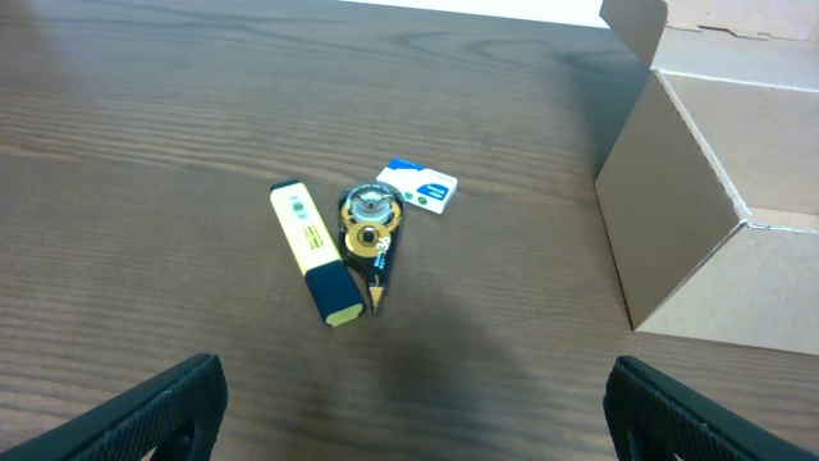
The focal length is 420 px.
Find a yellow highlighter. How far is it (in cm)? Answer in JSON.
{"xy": [337, 296], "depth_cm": 23.5}
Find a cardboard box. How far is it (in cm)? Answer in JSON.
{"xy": [709, 177], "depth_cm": 20.0}
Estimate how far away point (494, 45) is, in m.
0.492
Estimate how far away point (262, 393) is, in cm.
21.1
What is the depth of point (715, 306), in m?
0.223
